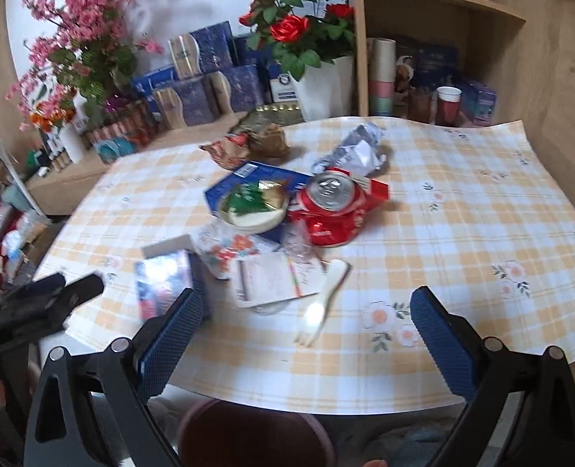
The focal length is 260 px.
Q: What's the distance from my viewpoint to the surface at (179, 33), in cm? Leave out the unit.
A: 72.9
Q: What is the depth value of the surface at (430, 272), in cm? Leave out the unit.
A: 29.1
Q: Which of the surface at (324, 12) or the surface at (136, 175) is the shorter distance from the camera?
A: surface at (324, 12)
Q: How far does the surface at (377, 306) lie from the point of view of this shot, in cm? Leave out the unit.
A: 27.8
